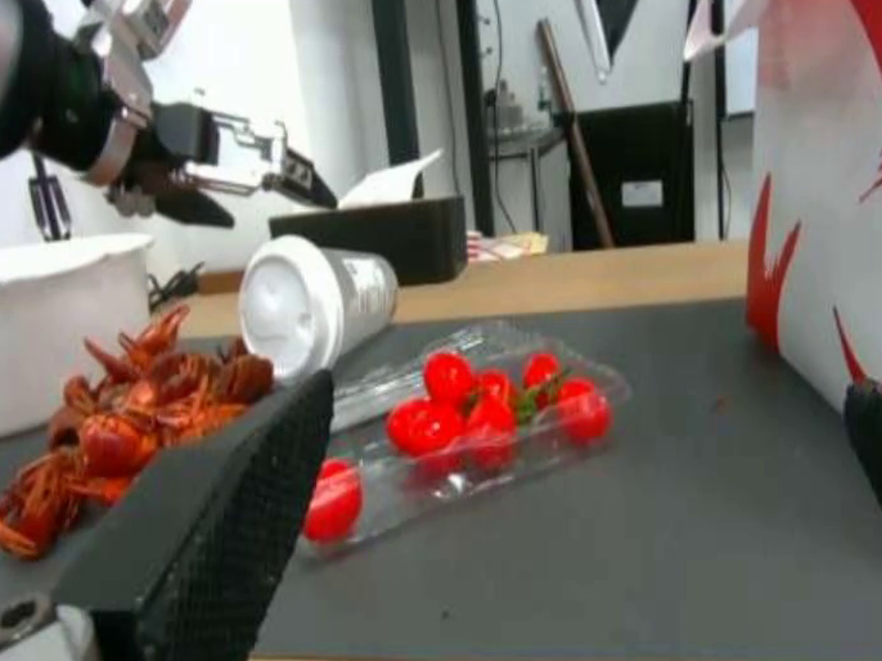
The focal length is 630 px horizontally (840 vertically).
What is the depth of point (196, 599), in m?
0.078
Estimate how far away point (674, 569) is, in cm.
26.9
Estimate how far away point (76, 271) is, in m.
0.487
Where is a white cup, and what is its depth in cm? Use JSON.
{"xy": [311, 301], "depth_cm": 47.3}
